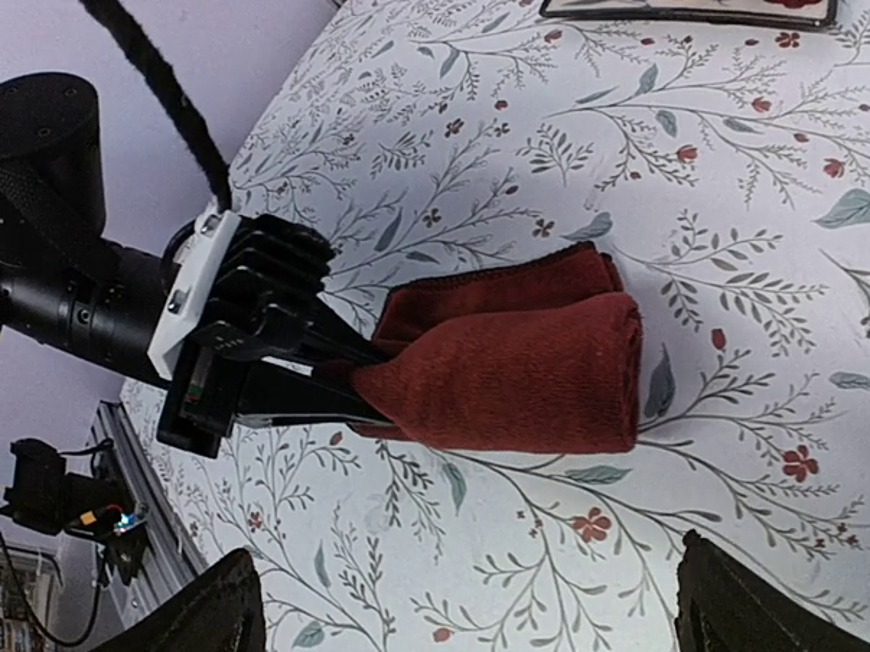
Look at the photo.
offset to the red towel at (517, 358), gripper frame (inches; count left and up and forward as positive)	-0.7, +0.1, +3.6
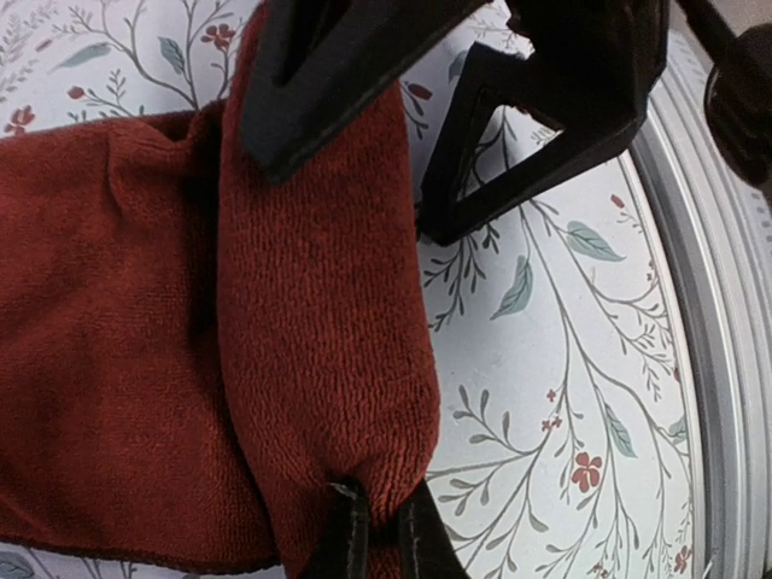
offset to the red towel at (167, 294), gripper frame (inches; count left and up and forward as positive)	+2.4, +1.5, +1.2
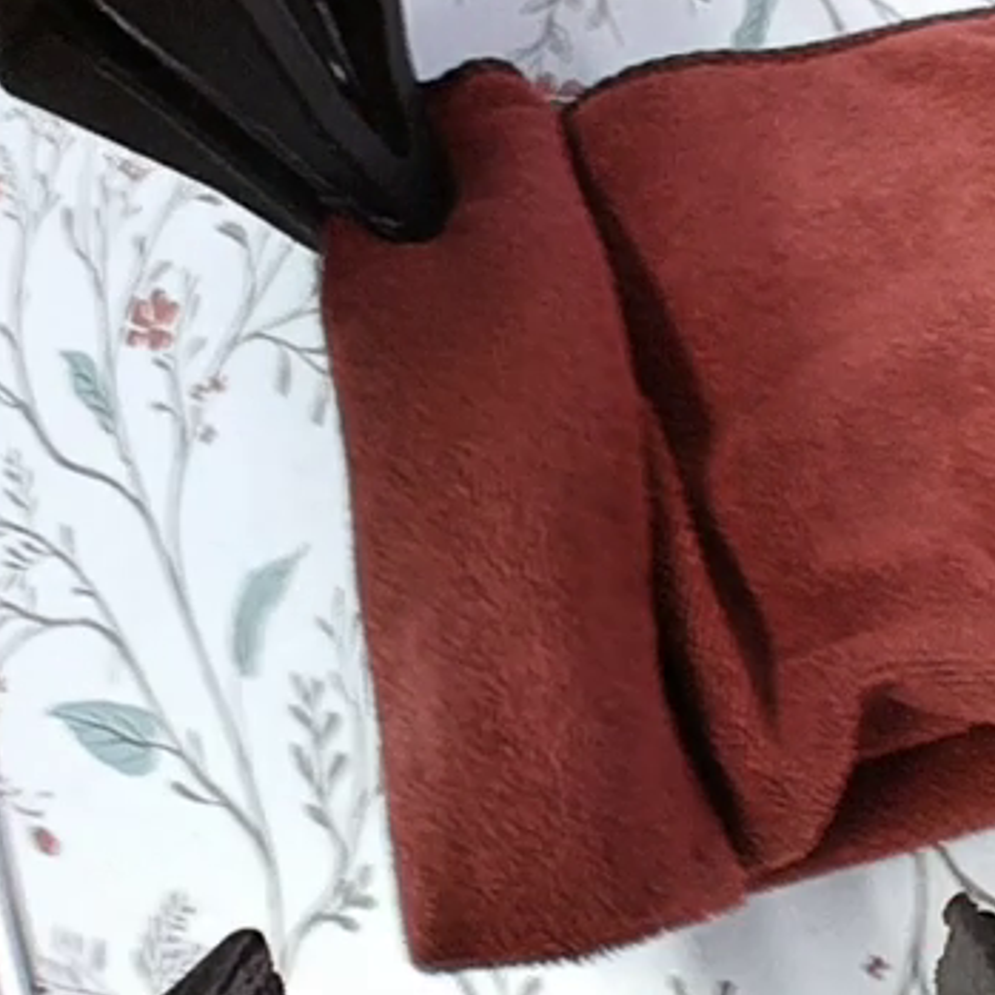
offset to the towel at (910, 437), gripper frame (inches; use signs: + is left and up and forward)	-1.9, +1.2, +3.0
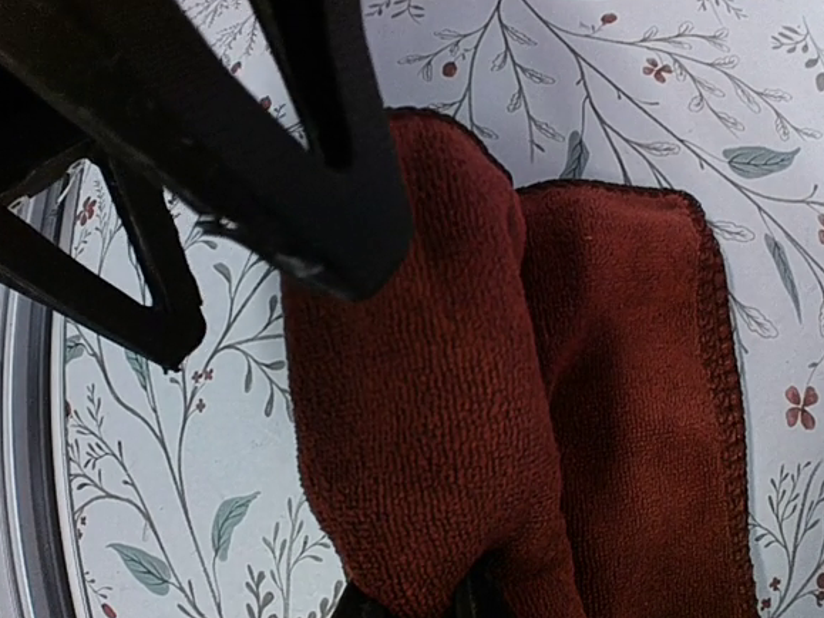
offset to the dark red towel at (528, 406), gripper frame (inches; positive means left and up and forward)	-0.7, +1.6, +0.1
